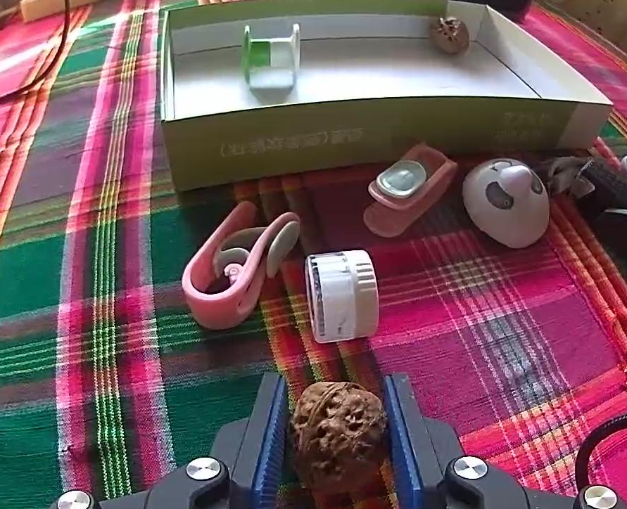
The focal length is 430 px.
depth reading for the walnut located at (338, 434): 9.9 centimeters
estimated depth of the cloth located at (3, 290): 14.5 centimeters
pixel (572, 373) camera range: 13.4 centimeters
